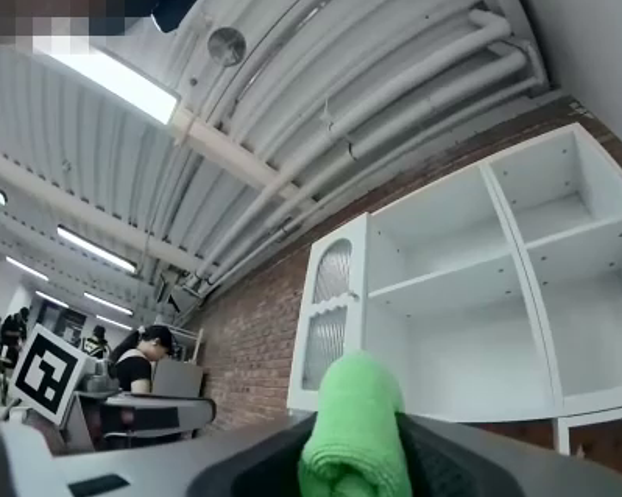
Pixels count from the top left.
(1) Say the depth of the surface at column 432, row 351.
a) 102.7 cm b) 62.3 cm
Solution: b
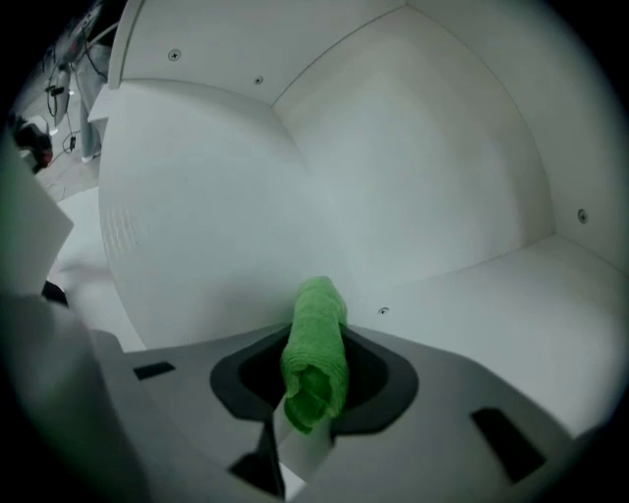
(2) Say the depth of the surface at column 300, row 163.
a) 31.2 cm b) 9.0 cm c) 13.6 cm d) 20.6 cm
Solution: d
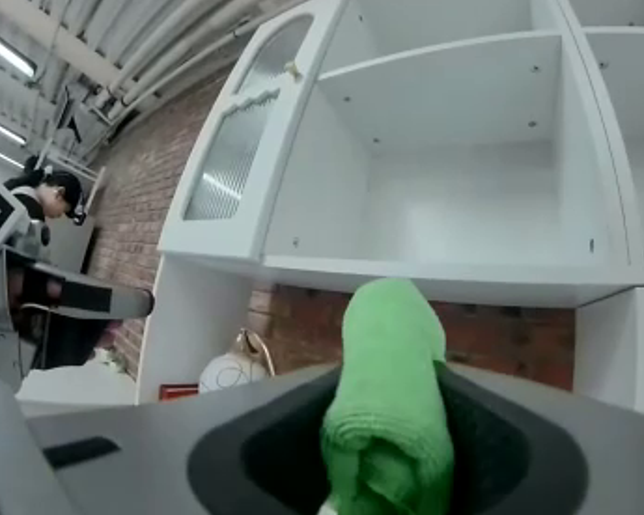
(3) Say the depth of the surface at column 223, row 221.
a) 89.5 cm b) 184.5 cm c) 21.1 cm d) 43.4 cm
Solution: d
